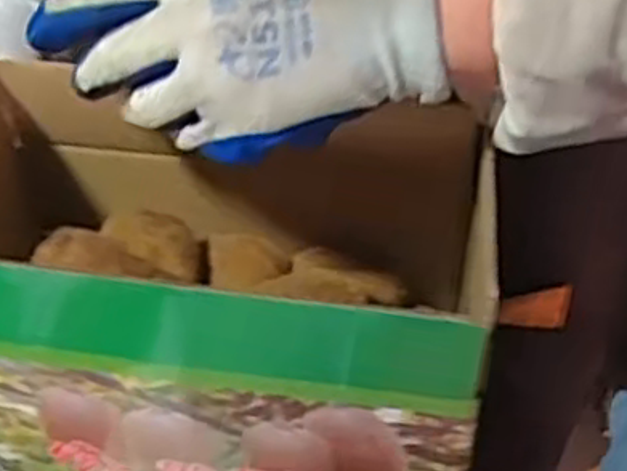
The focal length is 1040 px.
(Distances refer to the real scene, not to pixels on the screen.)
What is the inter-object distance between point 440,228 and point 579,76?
0.157m

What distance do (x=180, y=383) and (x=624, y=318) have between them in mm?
904

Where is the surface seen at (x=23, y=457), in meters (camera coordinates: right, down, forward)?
(-0.147, 0.112, 0.543)

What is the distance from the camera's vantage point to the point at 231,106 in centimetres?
39.1

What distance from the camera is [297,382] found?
17.63 inches

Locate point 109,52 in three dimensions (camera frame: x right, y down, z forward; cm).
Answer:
(-7.9, -7.1, 40.2)

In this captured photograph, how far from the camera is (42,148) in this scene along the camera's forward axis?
21.38 inches

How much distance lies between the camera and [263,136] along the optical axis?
399 mm

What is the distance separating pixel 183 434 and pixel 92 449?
55 mm

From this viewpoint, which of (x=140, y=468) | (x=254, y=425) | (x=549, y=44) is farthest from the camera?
(x=140, y=468)

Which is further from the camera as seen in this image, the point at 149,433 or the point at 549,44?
the point at 149,433

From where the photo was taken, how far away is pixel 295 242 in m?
0.552

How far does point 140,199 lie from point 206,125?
15.5 cm

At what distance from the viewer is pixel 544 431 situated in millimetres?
1282

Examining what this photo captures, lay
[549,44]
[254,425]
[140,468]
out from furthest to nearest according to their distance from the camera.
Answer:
[140,468] > [254,425] > [549,44]

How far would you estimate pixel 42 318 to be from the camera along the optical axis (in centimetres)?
43.8

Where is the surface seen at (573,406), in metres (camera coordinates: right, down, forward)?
(0.320, 0.209, 1.279)

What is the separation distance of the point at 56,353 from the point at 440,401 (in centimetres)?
16.7

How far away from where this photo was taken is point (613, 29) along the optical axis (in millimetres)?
378

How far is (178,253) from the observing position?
51.0 centimetres

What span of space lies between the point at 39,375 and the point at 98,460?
0.072 meters
